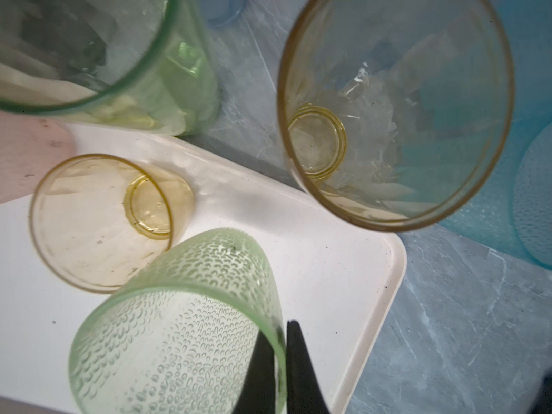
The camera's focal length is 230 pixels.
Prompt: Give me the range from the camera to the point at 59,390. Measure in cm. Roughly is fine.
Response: Roughly 23 centimetres.

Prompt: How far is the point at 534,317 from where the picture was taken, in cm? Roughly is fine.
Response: Roughly 26 centimetres.

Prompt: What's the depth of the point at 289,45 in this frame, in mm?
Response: Roughly 69 millimetres.

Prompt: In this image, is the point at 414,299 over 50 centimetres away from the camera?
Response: No.

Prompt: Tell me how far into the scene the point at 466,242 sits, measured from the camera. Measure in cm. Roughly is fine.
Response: Roughly 24 centimetres.

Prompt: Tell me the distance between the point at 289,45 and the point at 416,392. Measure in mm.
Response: Roughly 342 millimetres.

